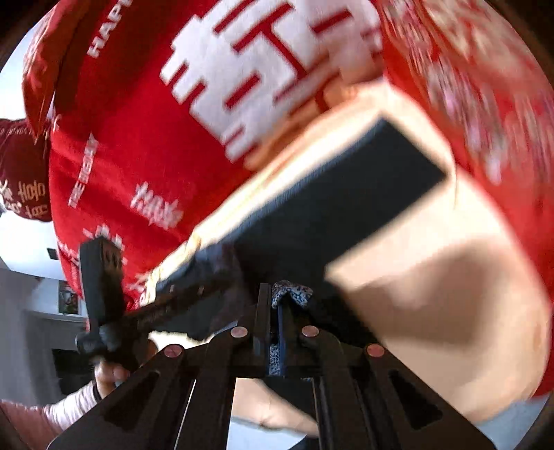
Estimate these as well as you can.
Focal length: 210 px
distance camera point (x=398, y=231)
A rough figure will do. Use a full sentence.
Along the camera's viewing axis, point (x=398, y=231) is 21 centimetres out.
Estimate the camera's range to point (x=335, y=84). A rough figure will do. Use a full sentence.
Looking through the camera, point (x=335, y=84) is about 27 centimetres away.
What is the depth value of point (x=276, y=112)? A rough figure will do. Use a full sentence.
The distance between the camera and point (x=276, y=112) comes out to 30 centimetres.
Let me know the depth of point (x=340, y=308). A rough figure will do. Use a full sentence.
The distance between the lens and point (x=340, y=308) is 24 centimetres.
Camera-to-point (x=404, y=320) range? A rough figure will do. Use a full sentence.
Point (x=404, y=320) is at a depth of 18 centimetres.
I'm checking: point (x=287, y=170) further than 20 centimetres from the camera?
Yes.
What depth would a depth sensor at the camera report for point (x=309, y=233)? A rough figure will do. Use a full sentence.
Seen from the camera, point (x=309, y=233) lies at a depth of 30 centimetres.
